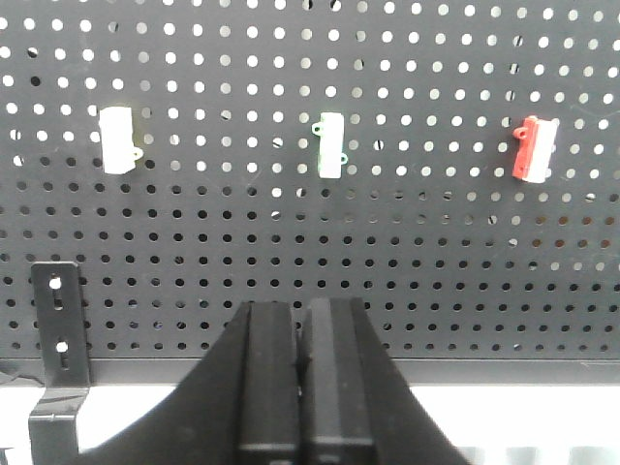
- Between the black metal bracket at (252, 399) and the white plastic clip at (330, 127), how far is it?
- about 219 millimeters
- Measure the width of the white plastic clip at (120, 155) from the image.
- about 19 millimeters
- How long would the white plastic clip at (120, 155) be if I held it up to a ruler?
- about 38 millimeters
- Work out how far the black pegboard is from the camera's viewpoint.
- about 303 millimeters
